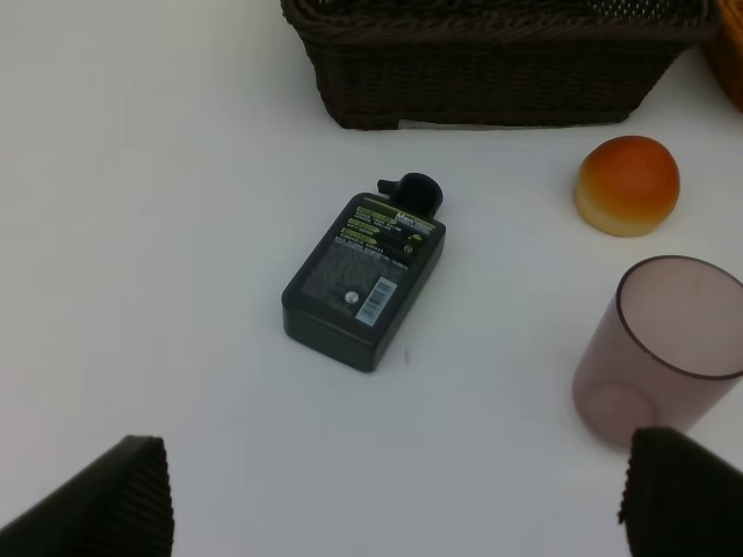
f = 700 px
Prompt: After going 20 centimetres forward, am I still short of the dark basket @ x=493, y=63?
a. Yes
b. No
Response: a.

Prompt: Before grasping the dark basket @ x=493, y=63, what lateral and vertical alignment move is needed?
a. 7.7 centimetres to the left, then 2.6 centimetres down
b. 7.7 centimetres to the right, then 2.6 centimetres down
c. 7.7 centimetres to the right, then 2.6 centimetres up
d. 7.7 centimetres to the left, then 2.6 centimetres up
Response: c.

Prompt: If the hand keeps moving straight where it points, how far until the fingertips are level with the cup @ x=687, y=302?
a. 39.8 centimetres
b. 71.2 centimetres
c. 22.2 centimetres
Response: c.

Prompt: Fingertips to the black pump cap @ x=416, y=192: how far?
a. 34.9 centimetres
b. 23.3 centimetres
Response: a.

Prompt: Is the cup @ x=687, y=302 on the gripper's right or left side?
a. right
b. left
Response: a.

